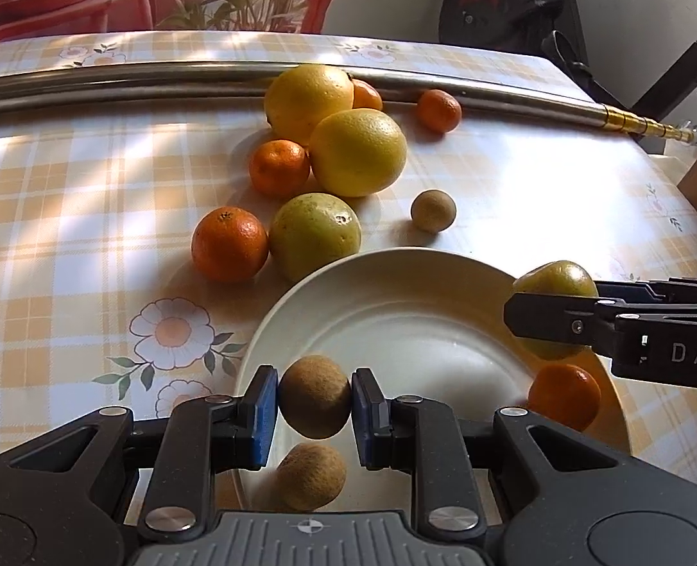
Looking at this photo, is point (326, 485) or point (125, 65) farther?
point (125, 65)

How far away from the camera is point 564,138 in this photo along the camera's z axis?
443mm

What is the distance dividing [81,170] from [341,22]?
133.5 cm

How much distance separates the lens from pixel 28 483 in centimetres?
5.9

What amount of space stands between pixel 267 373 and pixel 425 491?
7.0cm

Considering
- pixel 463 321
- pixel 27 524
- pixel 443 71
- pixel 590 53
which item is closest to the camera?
pixel 27 524

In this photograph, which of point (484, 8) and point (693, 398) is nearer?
point (693, 398)

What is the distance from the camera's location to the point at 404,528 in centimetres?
6.0

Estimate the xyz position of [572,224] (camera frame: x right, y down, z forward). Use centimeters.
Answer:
(17.9, -4.5, 35.2)

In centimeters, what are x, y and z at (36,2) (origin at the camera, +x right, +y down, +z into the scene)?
(-40.1, -36.5, 44.9)

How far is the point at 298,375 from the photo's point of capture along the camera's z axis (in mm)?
140

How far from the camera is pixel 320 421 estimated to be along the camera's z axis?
135mm

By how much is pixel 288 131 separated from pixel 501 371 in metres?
0.194

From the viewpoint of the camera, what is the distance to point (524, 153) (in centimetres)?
40.0

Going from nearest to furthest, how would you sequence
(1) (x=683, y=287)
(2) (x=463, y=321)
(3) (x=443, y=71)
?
(1) (x=683, y=287) < (2) (x=463, y=321) < (3) (x=443, y=71)

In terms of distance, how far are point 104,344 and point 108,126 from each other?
0.559 feet

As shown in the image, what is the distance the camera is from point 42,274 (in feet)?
0.683

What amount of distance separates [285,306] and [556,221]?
0.799 feet

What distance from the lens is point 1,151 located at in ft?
0.814

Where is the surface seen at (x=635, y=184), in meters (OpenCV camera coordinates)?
(0.307, -0.100, 0.437)

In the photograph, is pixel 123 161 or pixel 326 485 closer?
pixel 326 485

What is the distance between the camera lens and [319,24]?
1.024 metres

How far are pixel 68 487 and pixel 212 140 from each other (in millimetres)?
277
